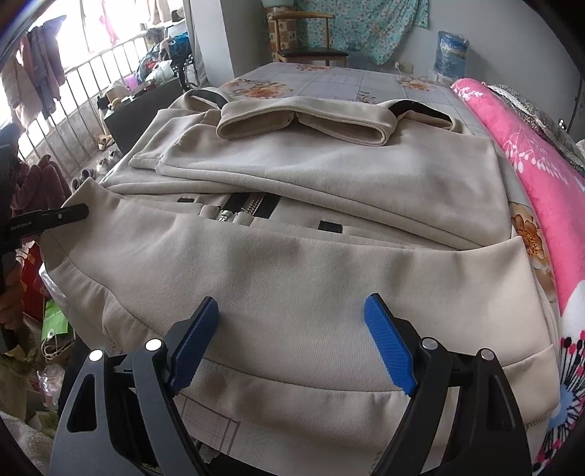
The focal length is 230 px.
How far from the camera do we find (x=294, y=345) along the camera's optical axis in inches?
4.25

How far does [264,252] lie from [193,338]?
70mm

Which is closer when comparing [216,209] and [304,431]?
[304,431]

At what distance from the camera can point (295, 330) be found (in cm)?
11.2

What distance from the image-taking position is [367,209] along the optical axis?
147 millimetres

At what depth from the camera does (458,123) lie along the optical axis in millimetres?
213

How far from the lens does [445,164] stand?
165 mm

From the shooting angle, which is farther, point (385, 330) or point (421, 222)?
point (421, 222)

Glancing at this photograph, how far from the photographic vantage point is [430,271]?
4.72 inches

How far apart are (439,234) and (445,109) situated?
0.35 m

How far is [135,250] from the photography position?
150 mm

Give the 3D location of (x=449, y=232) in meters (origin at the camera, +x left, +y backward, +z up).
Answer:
(-0.111, -0.128, 0.007)

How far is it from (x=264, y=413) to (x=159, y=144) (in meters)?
0.30

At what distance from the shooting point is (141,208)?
0.17 meters

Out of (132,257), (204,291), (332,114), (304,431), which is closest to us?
(304,431)

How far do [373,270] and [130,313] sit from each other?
0.16 m

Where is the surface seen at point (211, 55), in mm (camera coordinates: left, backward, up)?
(598, -1202, 1429)

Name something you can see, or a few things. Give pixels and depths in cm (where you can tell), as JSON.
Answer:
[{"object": "pink blanket", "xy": [530, 153]}, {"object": "wooden chair", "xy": [310, 48], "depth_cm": 113.8}, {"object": "grey floral sheet", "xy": [328, 81], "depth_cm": 38.7}, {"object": "beige zip-up jacket", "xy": [310, 274], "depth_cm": 12.8}, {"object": "water jug", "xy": [452, 51]}]
